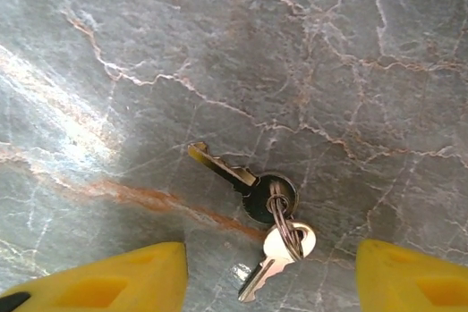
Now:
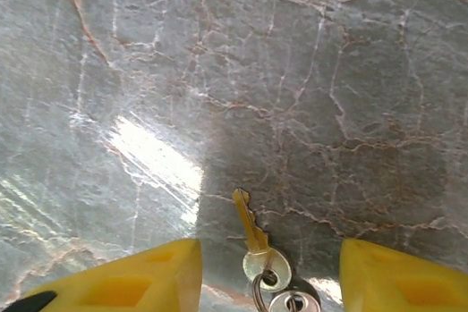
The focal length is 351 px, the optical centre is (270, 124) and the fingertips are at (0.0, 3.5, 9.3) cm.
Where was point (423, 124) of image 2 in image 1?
[458, 51]
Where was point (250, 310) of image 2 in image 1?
[235, 235]
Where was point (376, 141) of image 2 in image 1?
[410, 62]
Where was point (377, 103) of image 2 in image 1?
[421, 20]
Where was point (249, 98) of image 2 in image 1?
out of view
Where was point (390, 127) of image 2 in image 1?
[427, 48]
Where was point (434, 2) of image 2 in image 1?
out of view
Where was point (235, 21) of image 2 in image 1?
out of view
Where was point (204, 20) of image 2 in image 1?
out of view
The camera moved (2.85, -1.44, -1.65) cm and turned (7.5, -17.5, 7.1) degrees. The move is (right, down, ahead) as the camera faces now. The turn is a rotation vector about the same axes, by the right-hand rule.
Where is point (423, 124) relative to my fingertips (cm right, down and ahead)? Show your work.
Match in image 1: (458, 51)
Lens distortion: small
Corrected for the turn = (458, 51) rotated by (-7.5, 17.5, -7.1) degrees = (609, 51)
Disparity in x = 609 - 423 = 186 px
Pixels from centre = 609 - 270 = 339 px
Depth = (focal length * move right - pixels from centre * move ahead) / disparity = (351 * 2.85 - 339 * (-1.65)) / 186 = (1000.35 - (-559.35)) / 186 = 1559.7 / 186 = 8.4 cm
Right of the camera = (x - centre x) * depth / focal length = (423 - 270) * 8.4 / 351 = 3.7 cm
Down from the camera = (y - centre y) * depth / focal length = (124 - 124) * 8.4 / 351 = 0.0 cm
From the fingertips = (right, down, depth) - fingertips = (3.7, 0.0, 8.4) - (0.0, 3.5, 9.3) = (3.7, -3.5, -0.9) cm
Is that point where the fingertips would close? no
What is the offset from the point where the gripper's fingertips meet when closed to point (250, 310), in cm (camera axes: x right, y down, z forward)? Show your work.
Match in image 1: (235, 235)
Lens distortion: small
Corrected for the turn = (235, 235) rotated by (-7.5, 17.5, -7.1) degrees = (363, 288)
Disparity in x = 363 - 250 = 113 px
Pixels from centre = 363 - 270 = 93 px
Depth = (focal length * move right - pixels from centre * move ahead) / disparity = (351 * 2.85 - 93 * (-1.65)) / 113 = (1000.35 - (-153.45)) / 113 = 1153.8 / 113 = 10.2 cm
Right of the camera = (x - centre x) * depth / focal length = (250 - 270) * 10.2 / 351 = -0.6 cm
Down from the camera = (y - centre y) * depth / focal length = (310 - 124) * 10.2 / 351 = 5.4 cm
From the fingertips = (right, down, depth) - fingertips = (-0.6, 5.4, 10.2) - (0.0, 3.5, 9.3) = (-0.6, 1.9, 0.9) cm
Is that point where the fingertips would close? no
